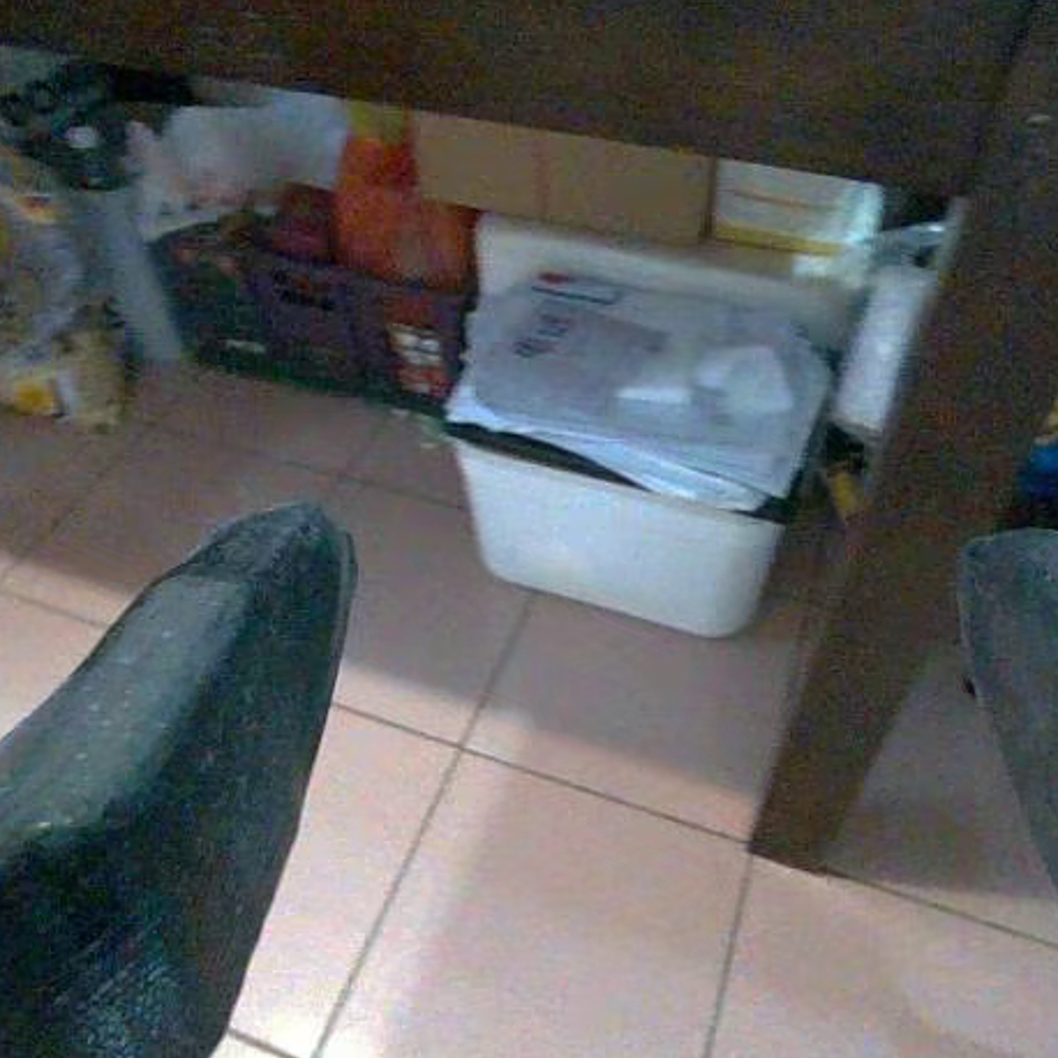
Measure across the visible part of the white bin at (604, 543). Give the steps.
Real size ≈ 29.0 cm
Edge pixels: (471, 509), (764, 585)
Size in the image = √((764 − 471)² + (585 − 509)²) = 303 px
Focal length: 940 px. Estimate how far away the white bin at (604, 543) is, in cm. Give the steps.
Distance = focal length × real size / size in the image = 940 × 29.0 / 303 = 90.0 cm
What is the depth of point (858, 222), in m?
0.91
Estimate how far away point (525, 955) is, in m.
0.75
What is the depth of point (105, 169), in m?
1.08
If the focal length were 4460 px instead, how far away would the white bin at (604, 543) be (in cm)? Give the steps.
Distance = focal length × real size / size in the image = 4460 × 29.0 / 303 = 426.9 cm
